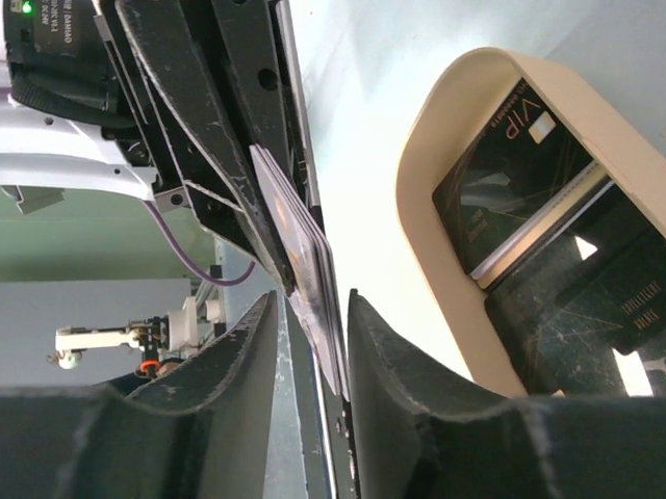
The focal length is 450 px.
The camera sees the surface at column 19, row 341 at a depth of 1844 millimeters.
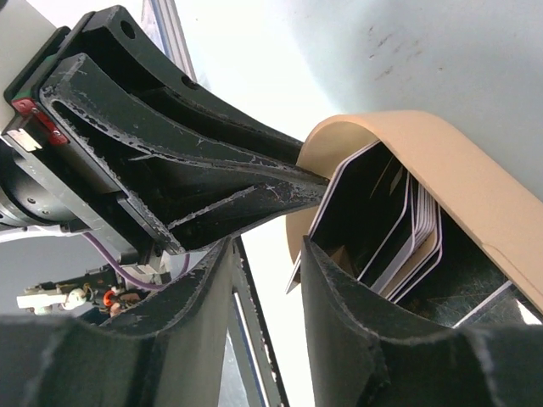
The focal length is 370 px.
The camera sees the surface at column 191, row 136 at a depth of 148 millimeters.
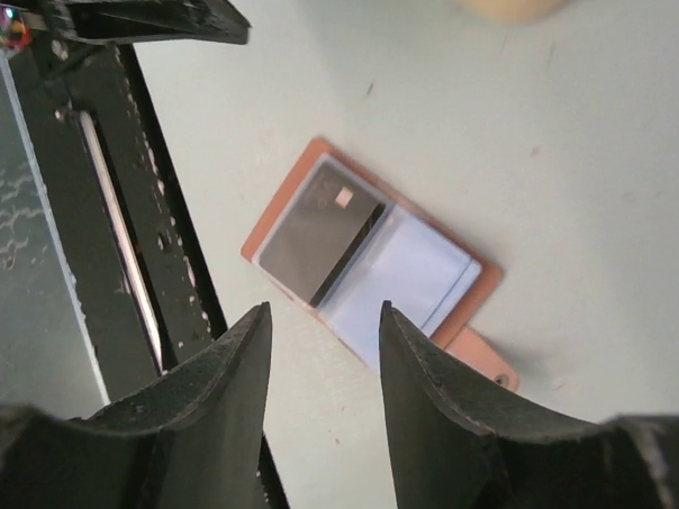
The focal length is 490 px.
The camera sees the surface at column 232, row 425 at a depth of 82 millimeters.
